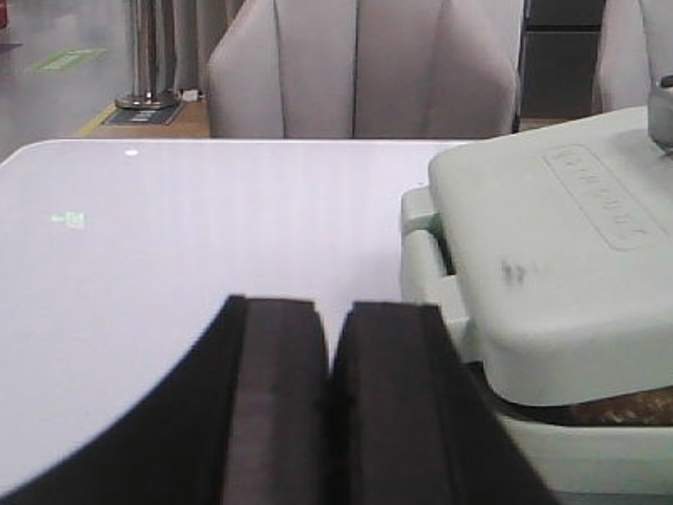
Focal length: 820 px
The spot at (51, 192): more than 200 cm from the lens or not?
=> no
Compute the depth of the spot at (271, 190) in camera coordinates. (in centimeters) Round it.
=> Approximately 79 cm.
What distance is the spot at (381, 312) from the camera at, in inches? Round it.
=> The spot at (381, 312) sits about 4 in away.
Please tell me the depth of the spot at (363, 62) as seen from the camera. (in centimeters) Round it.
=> The spot at (363, 62) sits about 137 cm away.
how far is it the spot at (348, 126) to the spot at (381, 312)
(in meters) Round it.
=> Approximately 1.30 m.
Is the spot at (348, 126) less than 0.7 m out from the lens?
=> no
